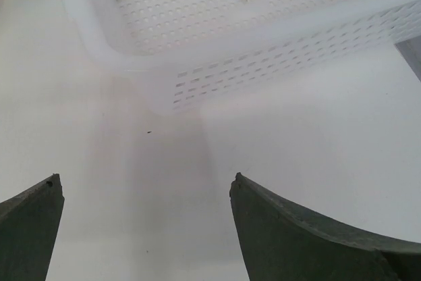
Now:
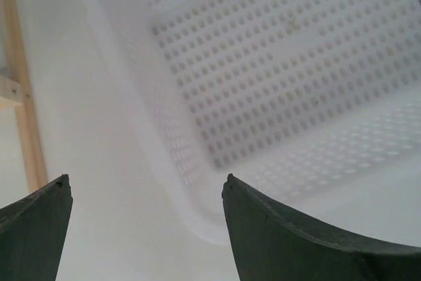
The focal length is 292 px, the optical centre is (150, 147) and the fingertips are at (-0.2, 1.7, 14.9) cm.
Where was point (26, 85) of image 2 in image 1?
out of view
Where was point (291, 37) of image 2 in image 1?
[243, 5]
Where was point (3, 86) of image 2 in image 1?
out of view
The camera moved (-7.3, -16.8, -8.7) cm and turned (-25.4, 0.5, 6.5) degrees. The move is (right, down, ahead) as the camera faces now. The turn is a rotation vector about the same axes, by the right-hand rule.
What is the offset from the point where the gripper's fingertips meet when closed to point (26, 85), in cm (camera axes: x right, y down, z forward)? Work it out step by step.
Match in image 1: out of view, so can't triangulate
Depth by eye ≈ 32.9 cm
Right of the camera = (x − centre x) × depth ÷ focal length = (26 − 150) × 32.9 ÷ 292 = -14.0 cm
Down from the camera = (y − centre y) × depth ÷ focal length = (85 − 147) × 32.9 ÷ 292 = -7.0 cm
Offset = (right, down, depth) − fingertips = (-14.0, -7.0, 32.9) − (-0.2, 1.7, 14.9) = (-13.8, -8.7, 18.0) cm
Between the fingers? no
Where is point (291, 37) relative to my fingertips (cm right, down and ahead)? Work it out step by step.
Match in image 1: (243, 5)
Lens distortion: small
Corrected for the turn = (243, 5) rotated by (25.4, -0.5, -6.5) degrees = (248, -234)
Disparity in y = -234 − 37 = -271 px
Pixels from centre = -234 − 147 = -381 px
Depth = (focal length × move down − pixels from centre × move ahead) ÷ disparity = (292 × (-16.8) − (-381) × (-8.7)) ÷ (-271) = (-4905.6 − 3314.7) ÷ (-271) = -8220.3 ÷ (-271) = 30.3 cm
Right of the camera ≈ 14.8 cm
Down from the camera ≈ -11.5 cm
Offset = (right, down, depth) − fingertips = (14.8, -11.5, 30.3) − (-0.2, 1.7, 14.9) = (15.0, -13.2, 15.4) cm
Between the fingers? no
